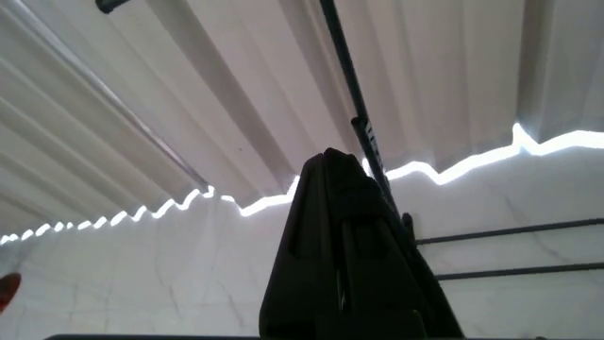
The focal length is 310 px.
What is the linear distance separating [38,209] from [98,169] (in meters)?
0.684

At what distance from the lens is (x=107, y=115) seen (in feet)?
4.358

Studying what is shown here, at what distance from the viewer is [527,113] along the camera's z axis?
1050 millimetres

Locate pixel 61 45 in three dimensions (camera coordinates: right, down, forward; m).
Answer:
(-0.778, -0.413, 0.990)

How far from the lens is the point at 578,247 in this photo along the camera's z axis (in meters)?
0.983

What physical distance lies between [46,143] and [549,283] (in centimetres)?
207.4

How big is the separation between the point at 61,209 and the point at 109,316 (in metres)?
0.763

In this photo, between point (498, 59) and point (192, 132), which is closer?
point (498, 59)

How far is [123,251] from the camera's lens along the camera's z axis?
1792 mm

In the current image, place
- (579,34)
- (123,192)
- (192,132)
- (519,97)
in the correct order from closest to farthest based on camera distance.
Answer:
(579,34), (519,97), (192,132), (123,192)

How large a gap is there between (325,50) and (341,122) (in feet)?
0.955

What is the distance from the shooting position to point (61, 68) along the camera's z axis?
3.771 feet

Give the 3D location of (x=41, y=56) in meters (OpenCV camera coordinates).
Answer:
(-0.942, -0.422, 1.103)

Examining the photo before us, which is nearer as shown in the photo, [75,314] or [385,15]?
[385,15]

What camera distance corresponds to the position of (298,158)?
1.313 m

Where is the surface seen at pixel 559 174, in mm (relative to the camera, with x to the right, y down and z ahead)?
(950, 7, 1122)

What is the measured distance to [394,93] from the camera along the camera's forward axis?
1.025m

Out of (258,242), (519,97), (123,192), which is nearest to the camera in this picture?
(519,97)

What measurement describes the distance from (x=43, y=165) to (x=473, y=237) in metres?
1.992

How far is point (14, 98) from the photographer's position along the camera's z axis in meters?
1.218

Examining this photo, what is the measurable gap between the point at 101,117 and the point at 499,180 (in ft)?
5.507

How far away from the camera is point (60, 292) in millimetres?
1833

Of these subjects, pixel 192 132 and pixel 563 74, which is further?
pixel 192 132
